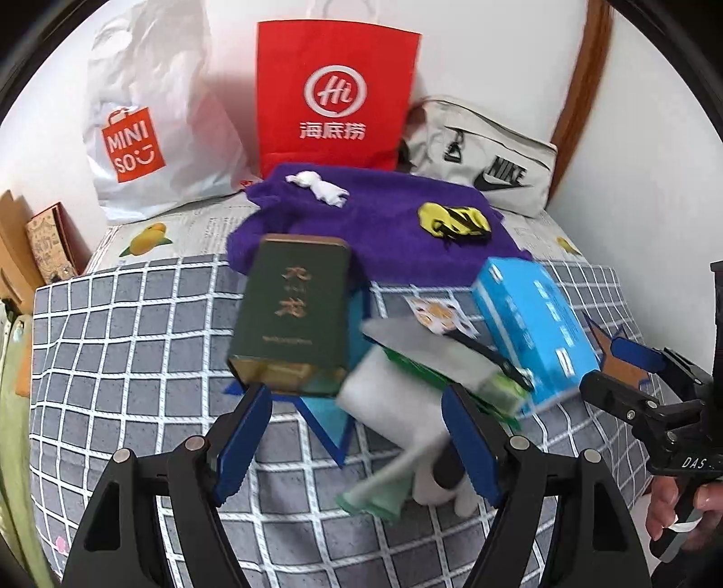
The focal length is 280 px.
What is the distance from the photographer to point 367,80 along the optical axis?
0.946 ft

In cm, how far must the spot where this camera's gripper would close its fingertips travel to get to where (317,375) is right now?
5.2

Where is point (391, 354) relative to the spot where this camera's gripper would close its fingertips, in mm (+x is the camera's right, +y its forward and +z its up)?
(25, 66, 6)

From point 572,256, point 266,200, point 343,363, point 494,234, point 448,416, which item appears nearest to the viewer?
point 448,416

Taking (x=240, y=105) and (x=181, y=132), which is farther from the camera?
(x=240, y=105)

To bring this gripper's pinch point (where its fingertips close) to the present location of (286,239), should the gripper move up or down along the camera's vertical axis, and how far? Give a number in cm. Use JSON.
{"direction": "up", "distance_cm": 9.8}

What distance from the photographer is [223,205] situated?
34.9 centimetres

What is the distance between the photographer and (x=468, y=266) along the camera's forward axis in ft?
0.923

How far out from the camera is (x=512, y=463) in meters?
0.064

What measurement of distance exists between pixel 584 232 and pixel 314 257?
733mm

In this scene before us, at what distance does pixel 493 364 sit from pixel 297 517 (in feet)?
0.602

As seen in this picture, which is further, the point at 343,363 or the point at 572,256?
the point at 572,256

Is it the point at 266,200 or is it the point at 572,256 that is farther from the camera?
the point at 572,256

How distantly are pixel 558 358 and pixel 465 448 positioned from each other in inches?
6.85

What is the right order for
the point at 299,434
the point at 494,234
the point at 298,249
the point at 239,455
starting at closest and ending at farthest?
the point at 239,455 < the point at 299,434 < the point at 298,249 < the point at 494,234

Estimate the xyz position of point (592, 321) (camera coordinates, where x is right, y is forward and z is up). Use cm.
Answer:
(36.6, 31.6, -1.0)

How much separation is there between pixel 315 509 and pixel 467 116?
558 mm

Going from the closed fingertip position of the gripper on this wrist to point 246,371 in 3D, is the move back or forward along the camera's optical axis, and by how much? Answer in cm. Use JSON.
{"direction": "forward", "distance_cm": 4.5}

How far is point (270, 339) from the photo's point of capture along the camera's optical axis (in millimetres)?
167

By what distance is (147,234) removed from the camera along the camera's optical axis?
295mm

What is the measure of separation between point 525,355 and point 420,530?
172mm

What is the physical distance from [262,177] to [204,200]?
0.338ft

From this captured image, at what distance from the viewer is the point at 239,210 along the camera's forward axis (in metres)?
0.345

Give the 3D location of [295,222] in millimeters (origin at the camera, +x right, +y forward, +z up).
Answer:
(-74, 320, 112)

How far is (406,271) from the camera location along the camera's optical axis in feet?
0.919

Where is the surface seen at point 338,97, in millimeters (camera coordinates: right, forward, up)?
(-26, 305, 307)

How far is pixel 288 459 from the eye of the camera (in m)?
0.176
